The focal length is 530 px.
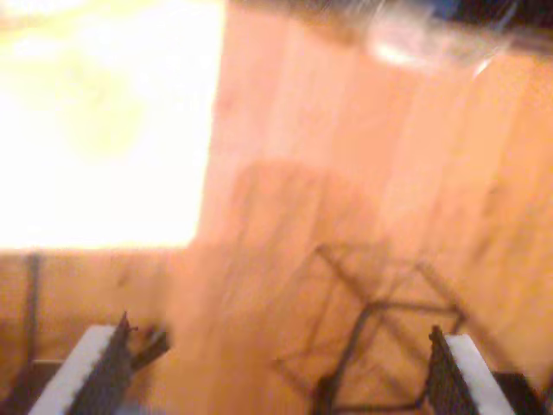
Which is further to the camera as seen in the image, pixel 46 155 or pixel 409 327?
pixel 409 327

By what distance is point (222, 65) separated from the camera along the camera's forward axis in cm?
27.9

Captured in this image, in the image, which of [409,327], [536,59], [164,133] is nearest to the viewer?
[164,133]

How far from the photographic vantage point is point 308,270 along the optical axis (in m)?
0.371

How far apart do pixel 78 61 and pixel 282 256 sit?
0.578ft

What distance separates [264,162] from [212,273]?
8.1cm

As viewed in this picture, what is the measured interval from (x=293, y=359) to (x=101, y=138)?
0.224 m

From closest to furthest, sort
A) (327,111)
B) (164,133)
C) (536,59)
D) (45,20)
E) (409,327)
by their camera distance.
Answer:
1. (45,20)
2. (164,133)
3. (327,111)
4. (536,59)
5. (409,327)

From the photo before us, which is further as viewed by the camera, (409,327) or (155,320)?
(409,327)

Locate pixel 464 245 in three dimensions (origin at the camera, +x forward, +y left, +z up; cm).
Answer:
(42.4, -14.6, -3.2)

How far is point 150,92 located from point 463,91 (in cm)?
20.6

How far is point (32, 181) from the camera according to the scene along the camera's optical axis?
0.268 metres

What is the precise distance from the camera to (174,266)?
0.325 m

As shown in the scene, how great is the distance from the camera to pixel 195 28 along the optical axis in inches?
10.17

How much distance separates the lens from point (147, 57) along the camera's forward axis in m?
0.256

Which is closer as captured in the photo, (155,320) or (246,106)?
(246,106)

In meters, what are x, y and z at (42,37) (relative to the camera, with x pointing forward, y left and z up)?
(0.240, 0.109, 0.076)

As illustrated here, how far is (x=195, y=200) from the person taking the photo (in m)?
0.310

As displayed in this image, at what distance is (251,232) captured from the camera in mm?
337

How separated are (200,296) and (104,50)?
6.45 inches

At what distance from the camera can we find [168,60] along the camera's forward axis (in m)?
0.260

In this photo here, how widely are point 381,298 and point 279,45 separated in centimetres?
21.5

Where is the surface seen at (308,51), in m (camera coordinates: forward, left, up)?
(0.299, -0.015, 0.087)
